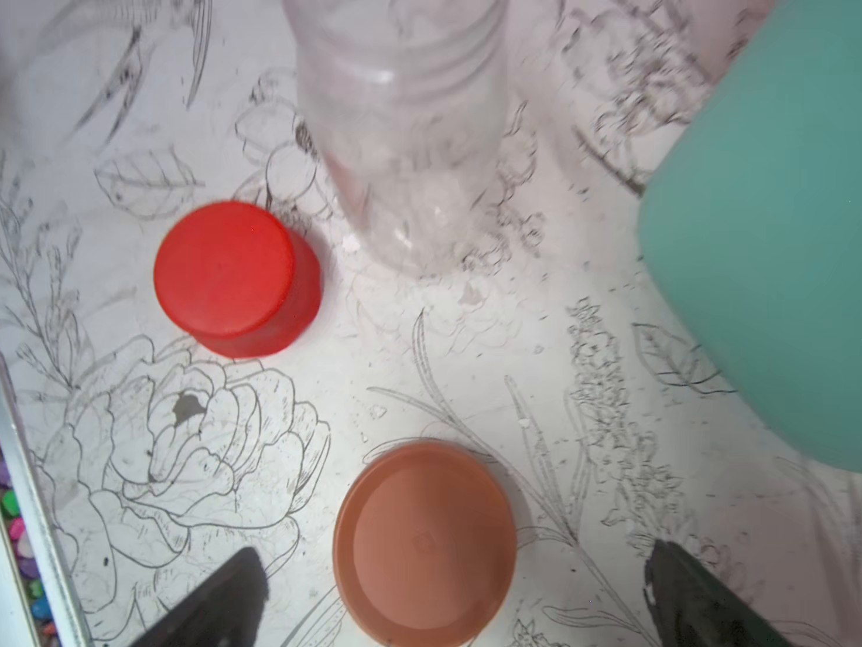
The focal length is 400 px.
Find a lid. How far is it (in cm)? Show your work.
Position in the image: (426, 533)
Edge pixels: (334, 547), (516, 547)
Size in pixels = 516 − 334 = 182 px
True size ≈ 8.0 cm
Depth = focal length × true size / size in pixels = 400 × 8.0 / 182 = 17.6 cm
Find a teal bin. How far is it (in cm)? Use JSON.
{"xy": [835, 215], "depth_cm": 12.3}
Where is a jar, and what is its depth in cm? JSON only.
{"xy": [398, 64], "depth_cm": 10.0}
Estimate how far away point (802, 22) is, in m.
0.11
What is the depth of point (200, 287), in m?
0.18
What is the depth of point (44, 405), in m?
0.20
